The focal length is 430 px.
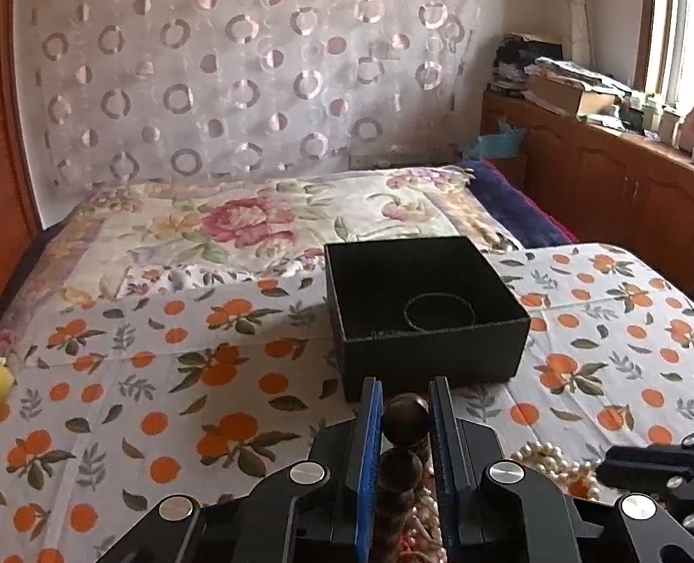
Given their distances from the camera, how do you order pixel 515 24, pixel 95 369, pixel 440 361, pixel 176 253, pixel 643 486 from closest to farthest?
pixel 643 486 < pixel 440 361 < pixel 95 369 < pixel 176 253 < pixel 515 24

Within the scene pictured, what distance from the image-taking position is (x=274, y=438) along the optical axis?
0.260 metres

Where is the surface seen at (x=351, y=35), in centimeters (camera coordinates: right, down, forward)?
(-1.4, -119.3, 184.2)

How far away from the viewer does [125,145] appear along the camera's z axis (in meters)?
1.855

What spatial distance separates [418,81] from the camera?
79.45 inches

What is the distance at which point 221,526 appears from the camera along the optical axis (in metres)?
0.069

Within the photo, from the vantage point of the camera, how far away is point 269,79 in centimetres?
188.6

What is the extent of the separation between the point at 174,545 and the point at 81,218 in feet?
4.468

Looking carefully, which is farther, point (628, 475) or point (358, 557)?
point (628, 475)

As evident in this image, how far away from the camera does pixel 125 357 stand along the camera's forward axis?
1.057ft

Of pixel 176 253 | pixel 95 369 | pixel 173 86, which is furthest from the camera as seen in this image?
pixel 173 86

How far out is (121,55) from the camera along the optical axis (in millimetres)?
1624

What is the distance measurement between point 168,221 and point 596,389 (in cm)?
116.4

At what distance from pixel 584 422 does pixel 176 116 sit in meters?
2.093

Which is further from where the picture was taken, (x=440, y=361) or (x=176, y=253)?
(x=176, y=253)

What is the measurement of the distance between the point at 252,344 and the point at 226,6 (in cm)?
192.0

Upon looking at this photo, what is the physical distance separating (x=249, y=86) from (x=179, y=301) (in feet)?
5.889

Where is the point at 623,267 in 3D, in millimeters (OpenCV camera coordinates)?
(326, -17, 432)

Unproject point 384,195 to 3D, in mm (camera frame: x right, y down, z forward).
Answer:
(113, -266, 1305)

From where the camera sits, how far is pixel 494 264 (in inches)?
17.20

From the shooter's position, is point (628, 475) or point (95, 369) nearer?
point (628, 475)

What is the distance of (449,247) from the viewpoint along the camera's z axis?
0.366 meters

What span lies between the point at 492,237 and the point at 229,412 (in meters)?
0.936
